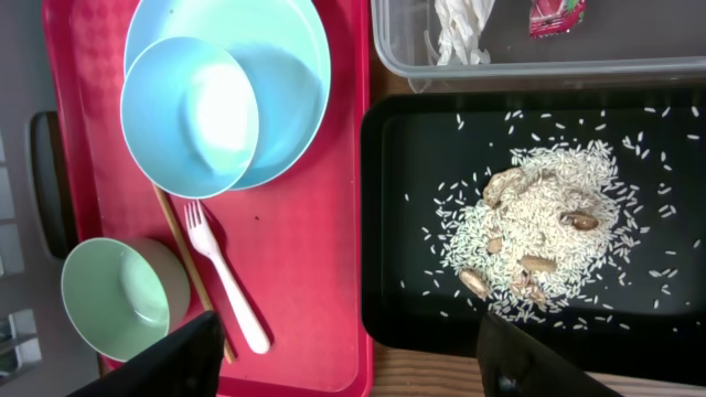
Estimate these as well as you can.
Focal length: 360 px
Input: Guess how far the point at (480, 300) is from the lens. Report lengths in meters. Format: JSON
Output: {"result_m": 0.287}
Input: Guess how far the point at (562, 236) is from the lens. Report lengths in meters. Format: JSON
Output: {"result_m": 0.259}
Input: Guess how far the point at (109, 294) is from the lens. Report lengths in meters. Format: JSON
Output: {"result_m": 0.357}
Input: Guess how far the point at (460, 152) is from the lens. Report lengths in meters. Format: JSON
Output: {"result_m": 0.271}
Input: Guess how far the point at (167, 213) is from the lens. Report lengths in meters. Format: JSON
Output: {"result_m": 0.336}
Input: Guess how far the point at (325, 98) is from the lens. Report lengths in meters. Format: JSON
Output: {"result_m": 0.267}
